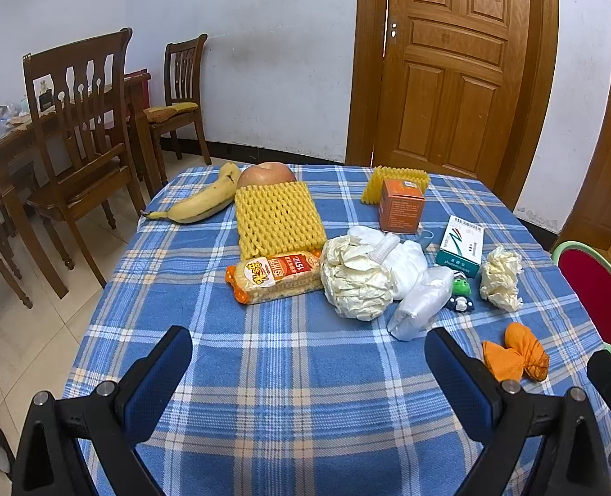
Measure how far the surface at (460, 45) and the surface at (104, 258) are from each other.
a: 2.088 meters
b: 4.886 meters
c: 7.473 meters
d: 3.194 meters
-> a: 2.088 meters
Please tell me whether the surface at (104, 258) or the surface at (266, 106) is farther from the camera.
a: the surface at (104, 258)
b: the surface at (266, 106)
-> b: the surface at (266, 106)
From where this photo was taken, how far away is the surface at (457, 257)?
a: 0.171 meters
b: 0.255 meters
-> b: 0.255 meters
